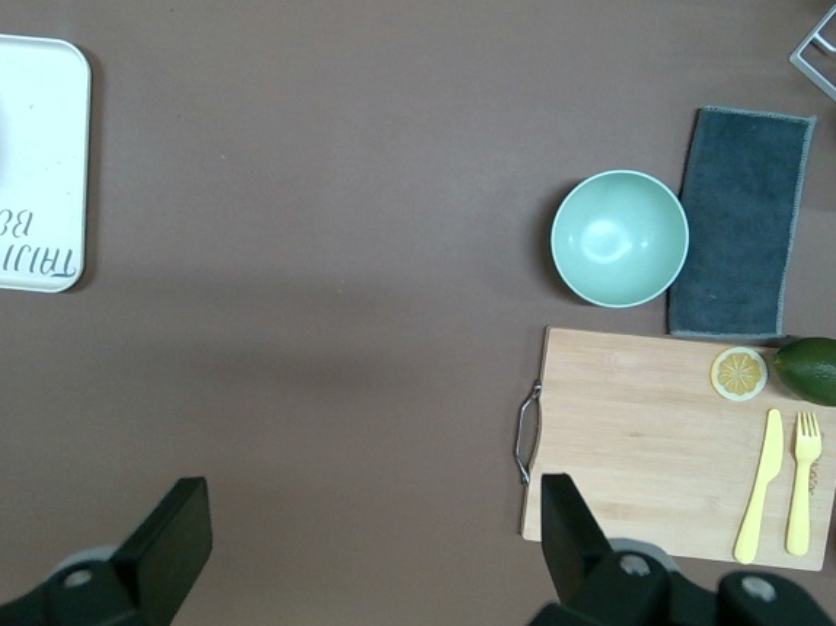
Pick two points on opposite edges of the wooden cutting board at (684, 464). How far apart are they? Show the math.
Real span ≈ 23.3 cm
Endpoints: (675, 555), (698, 342)
Span in pixels = √((698 − 675)² + (555 − 342)²) = 214 px
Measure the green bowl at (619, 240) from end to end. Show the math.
Real span ≈ 13.1 cm
Endpoints: (551, 239), (688, 239)
Span in pixels = 688 − 551 = 137 px
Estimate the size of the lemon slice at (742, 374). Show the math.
Real span ≈ 5.8 cm
Endpoints: (711, 374), (766, 374)
Span in pixels = 766 − 711 = 55 px
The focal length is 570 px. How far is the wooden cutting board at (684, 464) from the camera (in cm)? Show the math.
Depth = focal length × real span ÷ span in pixels = 570 × 23.3 ÷ 214 = 62.1 cm
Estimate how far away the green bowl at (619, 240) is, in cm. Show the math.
Depth = focal length × real span ÷ span in pixels = 570 × 13.1 ÷ 137 = 54.5 cm
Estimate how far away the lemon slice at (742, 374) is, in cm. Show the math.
Depth = focal length × real span ÷ span in pixels = 570 × 5.8 ÷ 55 = 60.1 cm
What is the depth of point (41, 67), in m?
0.58
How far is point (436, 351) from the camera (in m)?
0.60
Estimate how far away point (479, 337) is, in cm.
60.3
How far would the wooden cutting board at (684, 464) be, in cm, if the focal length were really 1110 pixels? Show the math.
Depth = focal length × real span ÷ span in pixels = 1110 × 23.3 ÷ 214 = 120.9 cm
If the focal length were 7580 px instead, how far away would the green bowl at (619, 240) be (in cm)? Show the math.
Depth = focal length × real span ÷ span in pixels = 7580 × 13.1 ÷ 137 = 724.8 cm
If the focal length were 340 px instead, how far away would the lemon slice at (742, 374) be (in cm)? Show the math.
Depth = focal length × real span ÷ span in pixels = 340 × 5.8 ÷ 55 = 35.9 cm
